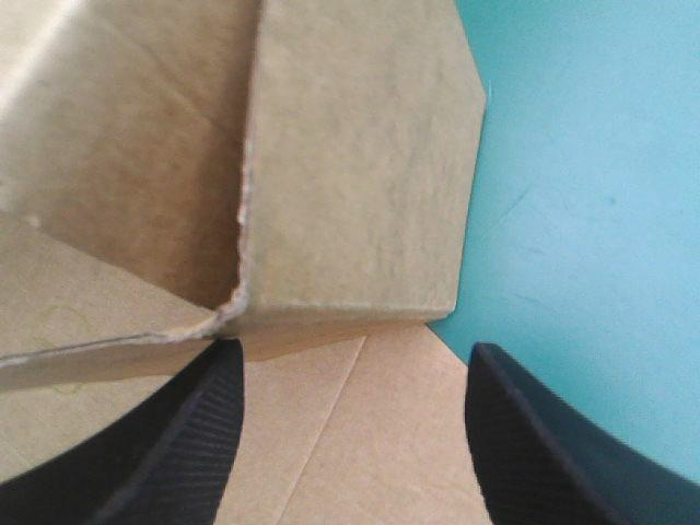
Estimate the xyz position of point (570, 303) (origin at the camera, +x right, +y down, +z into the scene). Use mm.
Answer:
(96, 29, 235)

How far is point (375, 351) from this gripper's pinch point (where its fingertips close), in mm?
137

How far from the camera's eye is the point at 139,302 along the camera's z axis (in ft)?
1.017

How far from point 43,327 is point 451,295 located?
9.96 inches

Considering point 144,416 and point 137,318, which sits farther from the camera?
point 137,318

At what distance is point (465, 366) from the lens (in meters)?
0.241

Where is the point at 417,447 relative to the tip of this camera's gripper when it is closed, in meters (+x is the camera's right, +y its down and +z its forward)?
(0.029, 0.062, 0.120)

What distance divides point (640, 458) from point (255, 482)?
22.6cm

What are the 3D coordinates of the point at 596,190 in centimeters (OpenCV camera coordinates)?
(10.9, -2.0, 23.9)

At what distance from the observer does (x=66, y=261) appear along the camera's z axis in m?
0.335

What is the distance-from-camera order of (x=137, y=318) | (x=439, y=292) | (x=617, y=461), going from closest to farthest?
1. (x=617, y=461)
2. (x=439, y=292)
3. (x=137, y=318)

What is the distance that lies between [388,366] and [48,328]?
216 mm

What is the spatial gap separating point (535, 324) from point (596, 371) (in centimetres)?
3.0

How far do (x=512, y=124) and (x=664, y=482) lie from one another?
20.7 centimetres

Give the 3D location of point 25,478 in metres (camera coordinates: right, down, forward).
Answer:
(-0.040, 0.030, 0.068)

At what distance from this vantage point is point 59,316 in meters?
0.331

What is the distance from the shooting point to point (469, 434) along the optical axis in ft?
0.387

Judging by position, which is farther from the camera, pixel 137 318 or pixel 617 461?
pixel 137 318

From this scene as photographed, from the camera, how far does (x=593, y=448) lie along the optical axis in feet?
0.258

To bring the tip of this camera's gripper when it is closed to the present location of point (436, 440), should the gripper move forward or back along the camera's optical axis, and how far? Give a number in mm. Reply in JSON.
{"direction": "forward", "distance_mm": 117}

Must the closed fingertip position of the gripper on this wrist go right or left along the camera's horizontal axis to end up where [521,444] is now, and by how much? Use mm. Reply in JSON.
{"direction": "right", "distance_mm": 27}

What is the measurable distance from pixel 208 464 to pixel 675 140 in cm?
22.7

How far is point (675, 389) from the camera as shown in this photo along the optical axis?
0.217 meters

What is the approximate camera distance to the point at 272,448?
26.6cm

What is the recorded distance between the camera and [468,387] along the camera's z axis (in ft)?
0.388

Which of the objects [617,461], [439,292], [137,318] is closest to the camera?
[617,461]

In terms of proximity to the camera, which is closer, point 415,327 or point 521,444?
point 521,444
